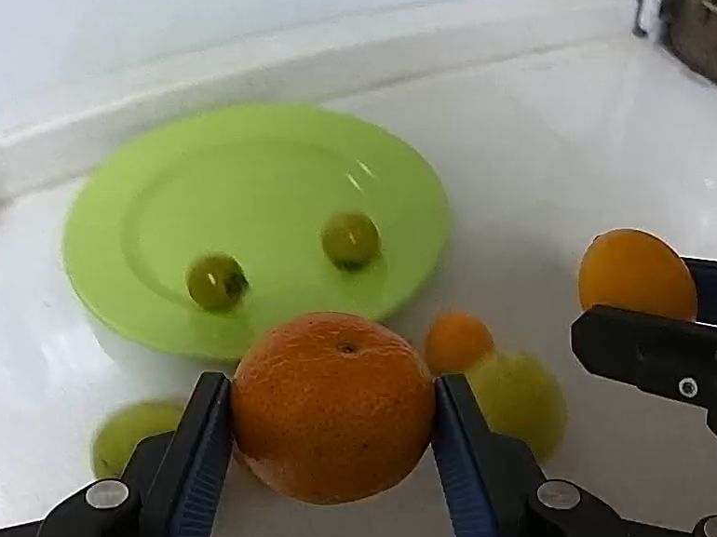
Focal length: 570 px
Which horizontal direction in the frame leads the yellow-green fruit located at (521, 401) to the lime-green plate located at (247, 183)?
Answer: left
Moving the yellow-green fruit located at (521, 401) horizontally to reach the small green fruit located at (350, 237): right or left?
Answer: left
Hey, can you tell me if the small green fruit located at (350, 237) is wider than 0.05m? Reply YES or NO.
Answer: NO
Quick one: is the yellow-green fruit located at (521, 401) farther from the lens than the small green fruit located at (350, 237), or closer?
Answer: closer
Picture-wise, is the yellow-green fruit located at (521, 401) up or down from the small green fruit located at (350, 237)?
Answer: down
